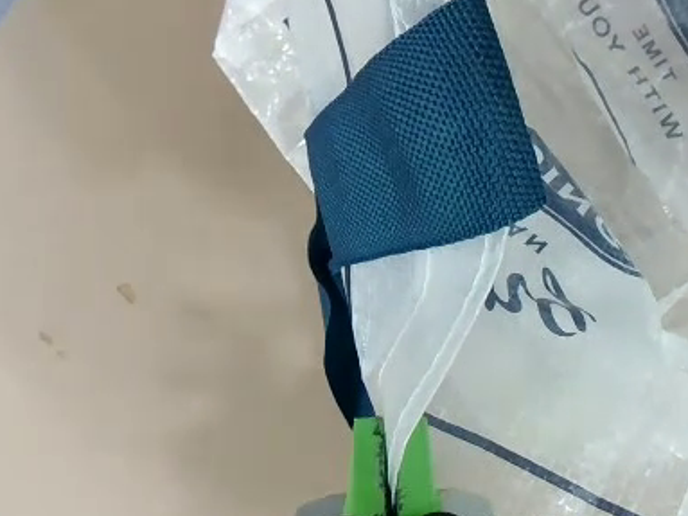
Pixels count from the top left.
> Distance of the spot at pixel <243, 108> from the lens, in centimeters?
34.7 centimeters
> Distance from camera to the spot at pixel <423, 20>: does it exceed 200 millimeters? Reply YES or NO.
NO
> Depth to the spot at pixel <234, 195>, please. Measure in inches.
13.6 inches
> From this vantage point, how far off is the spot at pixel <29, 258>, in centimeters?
35.0 centimeters
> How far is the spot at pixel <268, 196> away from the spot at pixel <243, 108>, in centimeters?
5.1 centimeters
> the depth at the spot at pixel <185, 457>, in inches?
13.4 inches
